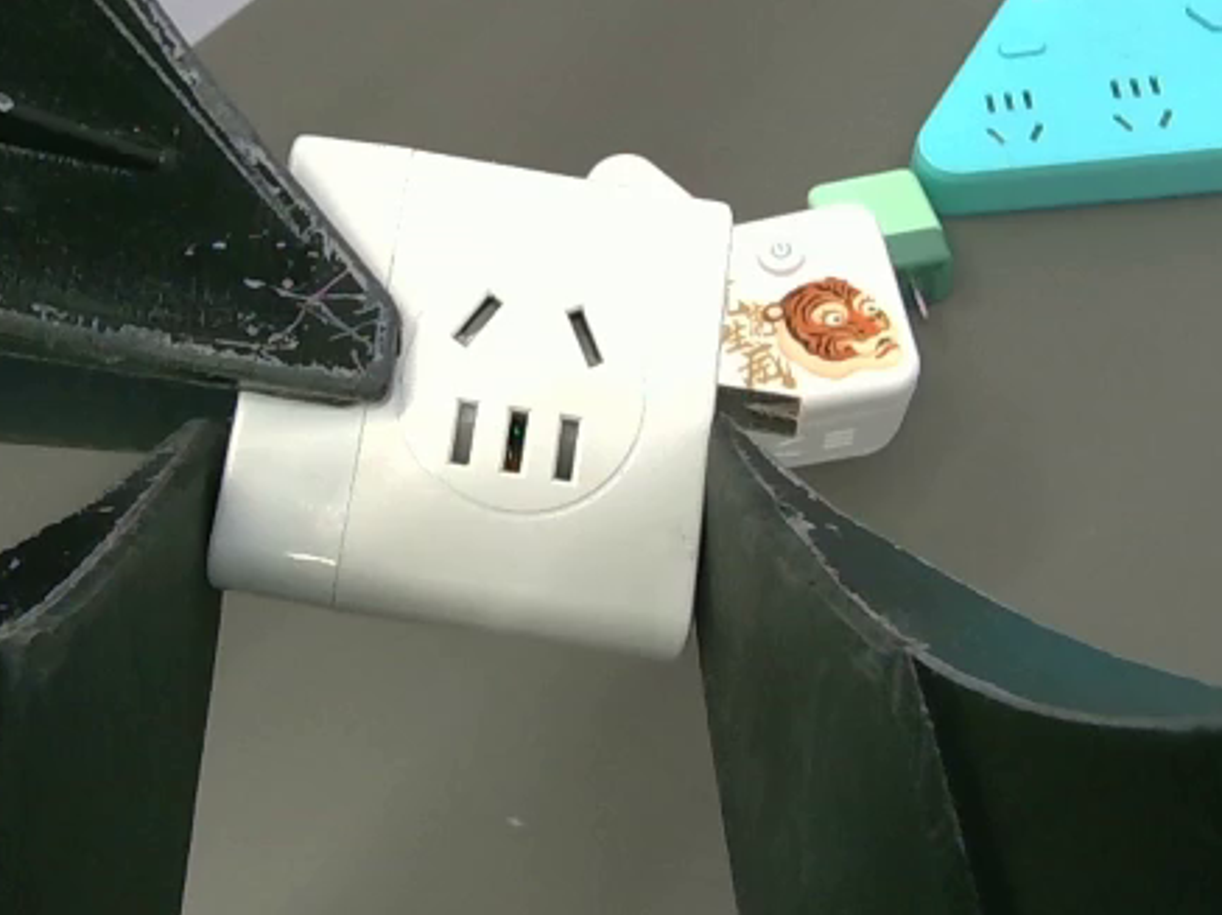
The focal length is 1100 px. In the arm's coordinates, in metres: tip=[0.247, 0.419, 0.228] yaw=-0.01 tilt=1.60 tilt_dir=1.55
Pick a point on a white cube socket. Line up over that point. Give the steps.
White cube socket: at (515, 496)
Where the gripper would land: (467, 445)
Offset right in the image ≈ 0.008 m
Offset up in the image ≈ -0.016 m
Image right, in the arm's axes = (cos(yaw), sin(yaw)) = (cos(-0.01), sin(-0.01)) = (1.000, -0.010)
Image up, in the arm's axes = (-sin(yaw), cos(yaw)) = (0.010, 1.000)
Move = offset right × image right + offset up × image up = 0.008 × (1.000, -0.010) + (-0.016) × (0.010, 1.000) = (0.008, -0.016) m
New position = tip + move = (0.247, 0.419) + (0.008, -0.016) = (0.255, 0.403) m
Length of the move = √(0.008² + (-0.016)²) = 0.018 m
Already lined up (within 0.02 m)? 0.018 < 0.02, so yes
